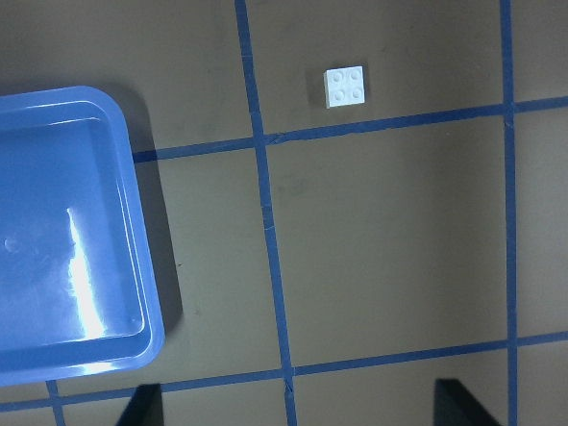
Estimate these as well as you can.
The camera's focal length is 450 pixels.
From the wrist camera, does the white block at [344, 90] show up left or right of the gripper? right
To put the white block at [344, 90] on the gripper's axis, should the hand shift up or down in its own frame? up
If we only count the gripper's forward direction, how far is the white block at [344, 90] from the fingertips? about 25.2 cm
